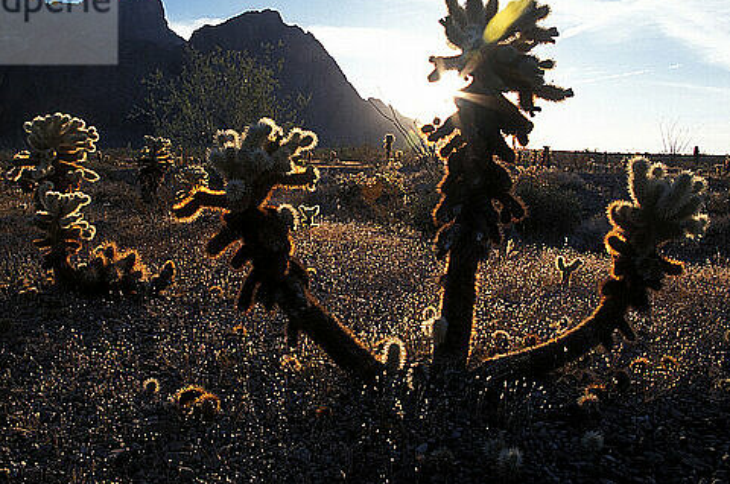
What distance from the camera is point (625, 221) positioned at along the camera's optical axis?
4301 mm

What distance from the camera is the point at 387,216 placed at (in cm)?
1428

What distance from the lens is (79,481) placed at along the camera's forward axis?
3.40m

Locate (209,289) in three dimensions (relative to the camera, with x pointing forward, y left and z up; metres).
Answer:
(7.37, 2.24, -0.69)

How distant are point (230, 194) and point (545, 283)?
19.0 ft

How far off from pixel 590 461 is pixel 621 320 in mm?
1224

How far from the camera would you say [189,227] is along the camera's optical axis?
11.7 m

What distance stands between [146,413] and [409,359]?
242 centimetres

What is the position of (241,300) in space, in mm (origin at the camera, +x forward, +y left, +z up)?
(3983, 960, -453)

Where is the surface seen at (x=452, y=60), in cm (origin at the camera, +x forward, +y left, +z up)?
(415, -68, 142)

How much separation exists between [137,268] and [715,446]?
21.7 feet

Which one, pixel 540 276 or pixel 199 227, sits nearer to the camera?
pixel 540 276

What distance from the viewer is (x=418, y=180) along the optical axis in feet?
67.1

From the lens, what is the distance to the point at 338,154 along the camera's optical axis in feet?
118

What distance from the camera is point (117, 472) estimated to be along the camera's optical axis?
360cm

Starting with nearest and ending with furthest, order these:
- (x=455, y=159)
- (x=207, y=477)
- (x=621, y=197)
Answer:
(x=207, y=477), (x=455, y=159), (x=621, y=197)

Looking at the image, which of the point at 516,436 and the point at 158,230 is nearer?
the point at 516,436

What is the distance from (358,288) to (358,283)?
0.20 metres

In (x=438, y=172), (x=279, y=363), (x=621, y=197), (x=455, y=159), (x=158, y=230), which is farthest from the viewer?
(x=621, y=197)

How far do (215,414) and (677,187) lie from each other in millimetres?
4070

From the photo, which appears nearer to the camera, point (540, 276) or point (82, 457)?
point (82, 457)

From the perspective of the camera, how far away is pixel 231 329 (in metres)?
5.97

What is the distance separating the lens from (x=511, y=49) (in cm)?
400
